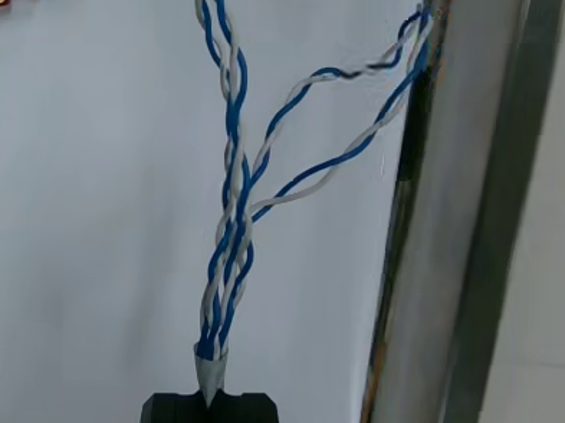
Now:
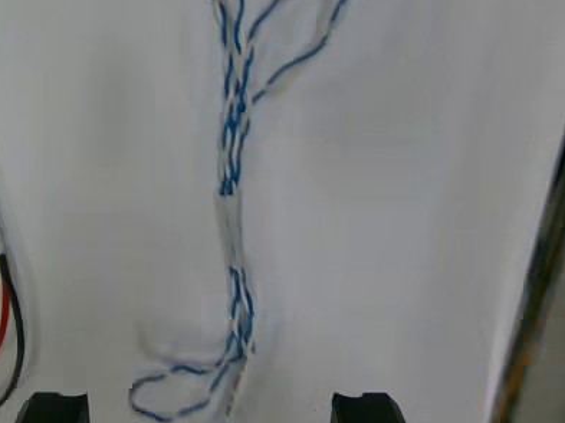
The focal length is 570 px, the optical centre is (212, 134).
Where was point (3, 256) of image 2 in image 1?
out of view
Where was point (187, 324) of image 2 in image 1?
[100, 416]
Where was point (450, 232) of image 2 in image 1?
[309, 323]
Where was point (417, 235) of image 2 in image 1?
[283, 327]
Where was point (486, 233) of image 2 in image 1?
[337, 322]
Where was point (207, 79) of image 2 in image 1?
[102, 214]
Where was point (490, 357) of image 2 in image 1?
[351, 420]
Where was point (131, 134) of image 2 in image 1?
[41, 261]
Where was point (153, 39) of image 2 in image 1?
[54, 183]
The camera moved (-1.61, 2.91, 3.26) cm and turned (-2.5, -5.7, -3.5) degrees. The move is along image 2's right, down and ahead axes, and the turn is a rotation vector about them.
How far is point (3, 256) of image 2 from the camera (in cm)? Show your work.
Match in image 1: out of view, so can't triangulate
Depth by eye ≈ 16.0 cm
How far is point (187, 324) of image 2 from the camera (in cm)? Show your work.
Match in image 1: (100, 416)
Lens distortion: small
Without the rotation = (100, 416) rotated by (2.5, 5.7, 3.5) degrees = (144, 376)
Disparity in y = 376 − 324 = 52 px
Pixels from centre = 376 − 134 = 242 px
Depth = (focal length × move down − pixels from centre × move ahead) / disparity = (570 × 2.91 − 242 × 3.26) / 52 = (1658.7 − 788.92) / 52 = 869.78 / 52 = 16.7 cm
